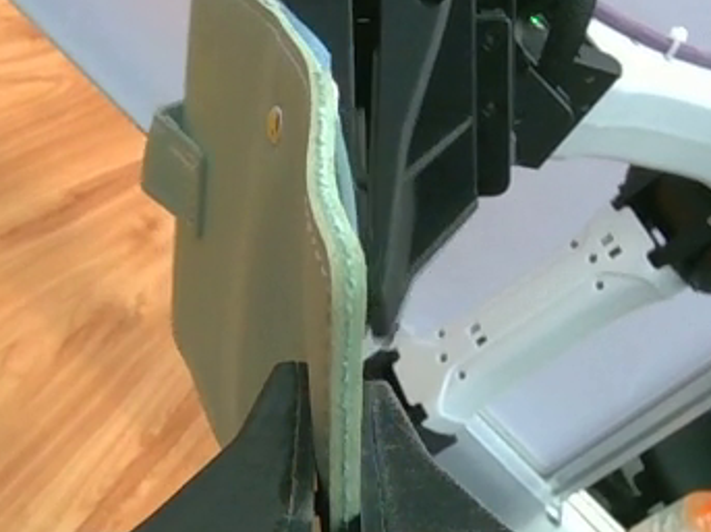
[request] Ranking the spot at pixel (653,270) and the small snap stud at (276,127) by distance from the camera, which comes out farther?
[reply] the spot at pixel (653,270)
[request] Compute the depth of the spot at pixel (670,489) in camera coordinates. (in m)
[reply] 2.301 m
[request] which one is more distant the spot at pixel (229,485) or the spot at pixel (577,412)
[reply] the spot at pixel (577,412)
